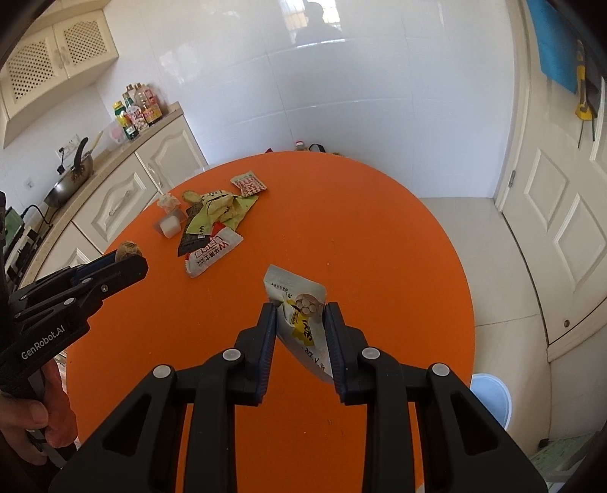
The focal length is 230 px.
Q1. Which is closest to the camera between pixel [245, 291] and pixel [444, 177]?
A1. pixel [245, 291]

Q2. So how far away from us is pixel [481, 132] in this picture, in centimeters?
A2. around 78.7 centimetres

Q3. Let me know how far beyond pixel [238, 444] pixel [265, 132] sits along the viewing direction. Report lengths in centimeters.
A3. around 92.5 centimetres

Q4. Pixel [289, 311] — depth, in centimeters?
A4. around 11.2 centimetres

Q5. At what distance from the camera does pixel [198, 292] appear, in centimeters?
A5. around 22.3 centimetres

